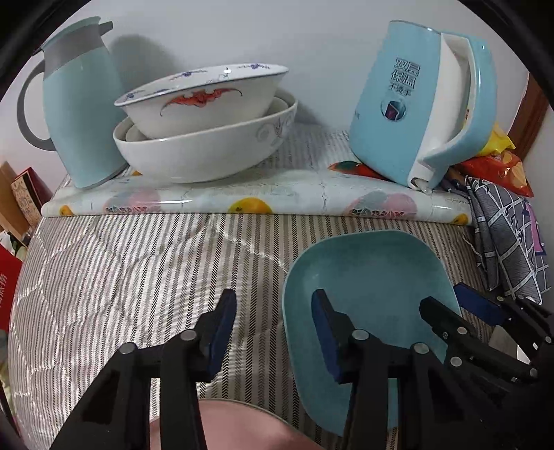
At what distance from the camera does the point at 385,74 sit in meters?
0.148

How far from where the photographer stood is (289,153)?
24.9cm

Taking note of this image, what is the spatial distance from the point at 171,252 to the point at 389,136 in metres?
0.246

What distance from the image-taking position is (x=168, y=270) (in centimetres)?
16.2

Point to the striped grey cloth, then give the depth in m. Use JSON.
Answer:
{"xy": [121, 270], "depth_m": 0.160}

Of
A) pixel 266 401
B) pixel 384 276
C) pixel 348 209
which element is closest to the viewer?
pixel 266 401

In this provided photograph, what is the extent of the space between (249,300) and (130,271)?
0.112 metres

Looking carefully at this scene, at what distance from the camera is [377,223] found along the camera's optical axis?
0.644 ft

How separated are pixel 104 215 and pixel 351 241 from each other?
26.1 cm

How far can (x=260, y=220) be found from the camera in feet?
0.626

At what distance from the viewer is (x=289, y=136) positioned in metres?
0.274

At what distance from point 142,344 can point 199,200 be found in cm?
13.1

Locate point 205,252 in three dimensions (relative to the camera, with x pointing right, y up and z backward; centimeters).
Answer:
(-5.8, -1.0, -17.3)

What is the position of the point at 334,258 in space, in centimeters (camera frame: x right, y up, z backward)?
(4.5, -1.3, -15.4)

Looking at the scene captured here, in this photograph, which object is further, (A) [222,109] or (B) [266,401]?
(A) [222,109]

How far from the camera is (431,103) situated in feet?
0.422

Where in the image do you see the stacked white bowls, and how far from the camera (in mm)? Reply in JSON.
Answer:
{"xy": [204, 138], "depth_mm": 128}

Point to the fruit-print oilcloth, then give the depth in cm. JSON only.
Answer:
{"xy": [215, 202], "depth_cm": 17.8}

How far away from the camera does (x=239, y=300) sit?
0.152 m

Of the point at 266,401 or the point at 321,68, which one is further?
the point at 321,68
